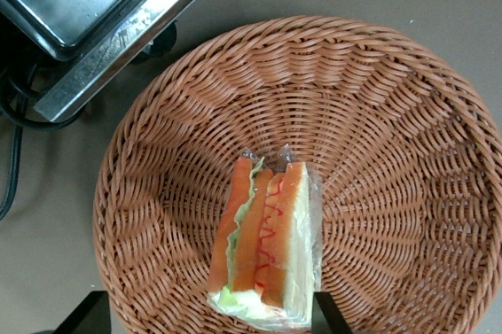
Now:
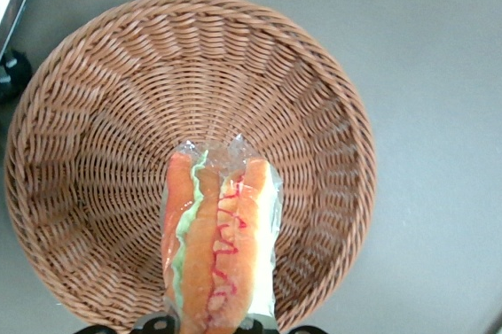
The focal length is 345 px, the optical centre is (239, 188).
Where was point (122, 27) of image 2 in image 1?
[300, 40]
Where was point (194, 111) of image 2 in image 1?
[322, 148]
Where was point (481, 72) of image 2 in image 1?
out of view
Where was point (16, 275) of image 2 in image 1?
[62, 240]
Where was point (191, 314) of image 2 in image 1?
moved
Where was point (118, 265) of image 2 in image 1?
[172, 272]
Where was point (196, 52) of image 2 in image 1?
[350, 90]
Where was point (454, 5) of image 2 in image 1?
out of view
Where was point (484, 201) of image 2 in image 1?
out of view
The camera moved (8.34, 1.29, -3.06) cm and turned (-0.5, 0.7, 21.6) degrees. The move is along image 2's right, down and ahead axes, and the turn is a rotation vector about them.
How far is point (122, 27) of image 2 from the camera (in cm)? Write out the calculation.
In image 1: (300, 40)
Lens distortion: small
Corrected for the turn = (300, 40) rotated by (0.5, -0.7, -21.6) degrees = (237, 25)
Parallax in x = 237 - 122 = 115 px
Pixels from centre = 237 - 239 = -2 px
Depth = (focal length * move right - pixels from centre * move ahead) / parallax = (345 * 8.34 - (-2) * (-3.06)) / 115 = (2877.3 - 6.12) / 115 = 2871.18 / 115 = 25.0 cm
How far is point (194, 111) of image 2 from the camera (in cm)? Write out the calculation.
In image 1: (322, 148)
Lens distortion: small
Corrected for the turn = (322, 148) rotated by (0.5, -0.7, -21.6) degrees = (297, 118)
Parallax in x = 297 - 194 = 103 px
Pixels from centre = 297 - 239 = 58 px
Depth = (focal length * move right - pixels from centre * move ahead) / parallax = (345 * 8.34 - 58 * (-3.06)) / 103 = (2877.3 - (-177.48)) / 103 = 3054.78 / 103 = 29.7 cm
